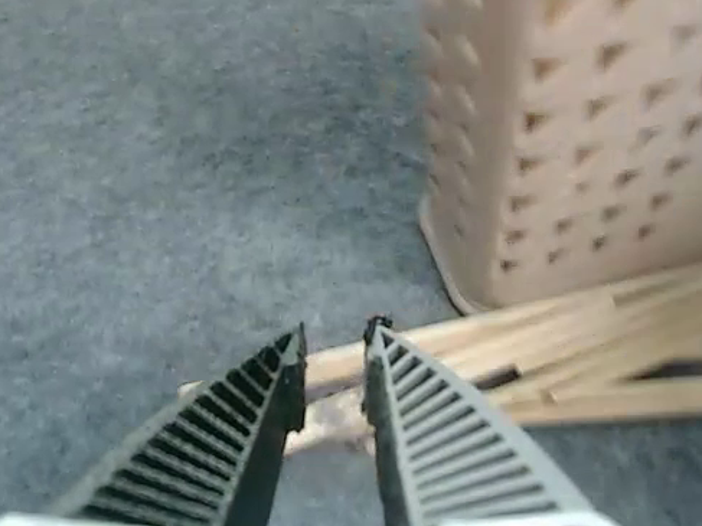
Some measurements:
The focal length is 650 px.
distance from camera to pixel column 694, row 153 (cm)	19.1
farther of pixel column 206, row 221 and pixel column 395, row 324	pixel column 206, row 221
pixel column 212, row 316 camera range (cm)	25.1
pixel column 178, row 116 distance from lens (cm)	32.7
